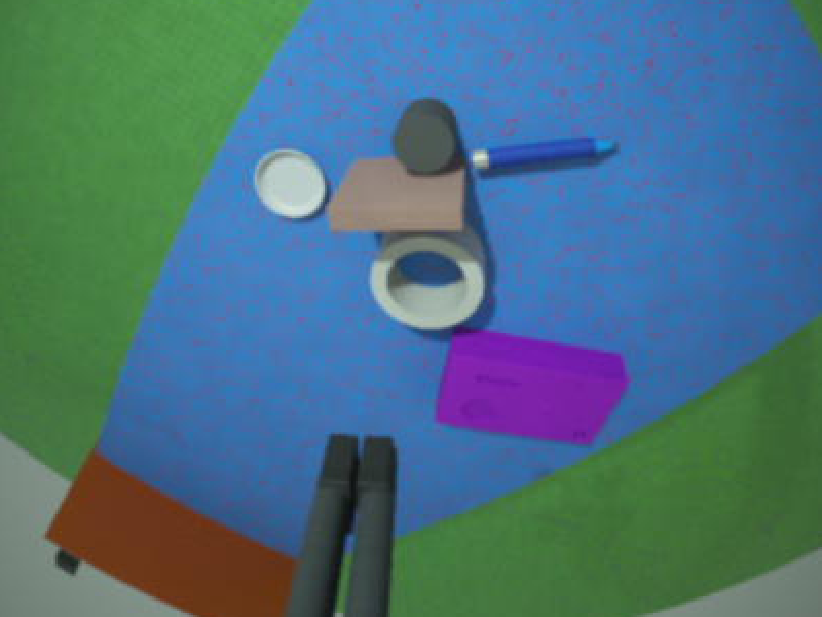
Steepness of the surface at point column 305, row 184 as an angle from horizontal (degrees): 1
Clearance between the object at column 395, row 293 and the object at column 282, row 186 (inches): 2.7
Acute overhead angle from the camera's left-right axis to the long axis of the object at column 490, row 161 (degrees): 13
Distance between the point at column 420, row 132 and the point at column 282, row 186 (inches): 6.5
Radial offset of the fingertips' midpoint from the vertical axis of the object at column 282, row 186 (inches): 6.7
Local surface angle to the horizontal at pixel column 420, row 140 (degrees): 0
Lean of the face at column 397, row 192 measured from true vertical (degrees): 0
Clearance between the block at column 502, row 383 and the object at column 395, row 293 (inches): 1.5
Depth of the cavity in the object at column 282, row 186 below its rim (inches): 0.3
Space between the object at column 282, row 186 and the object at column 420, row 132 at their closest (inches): 3.3
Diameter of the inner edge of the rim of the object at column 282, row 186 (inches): 2.6
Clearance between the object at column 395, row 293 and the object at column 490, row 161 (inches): 2.2
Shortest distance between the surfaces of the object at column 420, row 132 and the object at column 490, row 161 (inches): 0.8
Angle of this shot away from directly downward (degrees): 40
